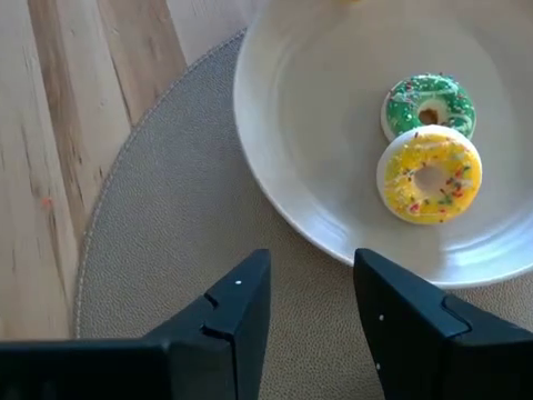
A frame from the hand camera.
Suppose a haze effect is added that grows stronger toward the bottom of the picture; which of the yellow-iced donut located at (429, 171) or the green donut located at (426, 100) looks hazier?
the yellow-iced donut
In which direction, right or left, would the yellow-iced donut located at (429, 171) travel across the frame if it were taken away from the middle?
right
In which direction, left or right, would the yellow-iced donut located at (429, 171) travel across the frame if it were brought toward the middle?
left
